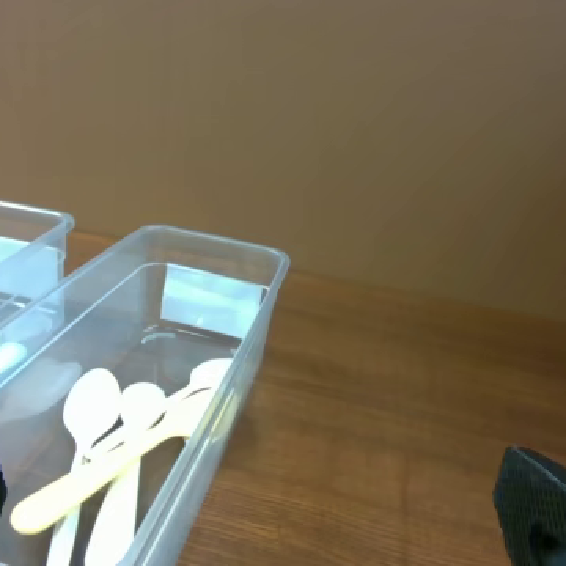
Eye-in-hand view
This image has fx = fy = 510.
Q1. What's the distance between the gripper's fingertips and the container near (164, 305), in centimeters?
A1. 37.4

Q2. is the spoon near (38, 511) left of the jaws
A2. Yes

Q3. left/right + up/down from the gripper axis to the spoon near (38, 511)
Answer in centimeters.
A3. 11.1 to the left / 14.9 down

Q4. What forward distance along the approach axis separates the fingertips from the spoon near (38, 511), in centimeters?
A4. 11.9

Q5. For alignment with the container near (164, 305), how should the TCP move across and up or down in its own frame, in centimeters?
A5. 7.8 to the left / 14.0 down

